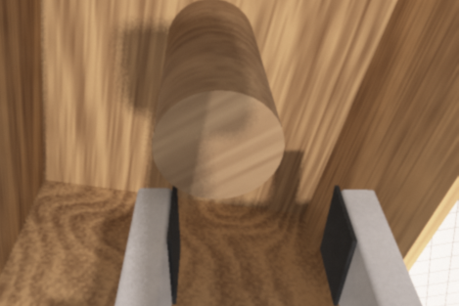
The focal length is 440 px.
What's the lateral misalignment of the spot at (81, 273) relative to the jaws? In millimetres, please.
Left: 49 mm.
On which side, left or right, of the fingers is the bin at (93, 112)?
Left.
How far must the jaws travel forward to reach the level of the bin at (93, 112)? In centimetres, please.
4.8 cm.
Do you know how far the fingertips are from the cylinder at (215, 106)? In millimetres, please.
37 mm.
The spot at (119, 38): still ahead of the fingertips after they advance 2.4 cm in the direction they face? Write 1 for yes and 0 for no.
1
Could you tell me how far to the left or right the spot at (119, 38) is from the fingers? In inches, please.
Left: 1.5 in.
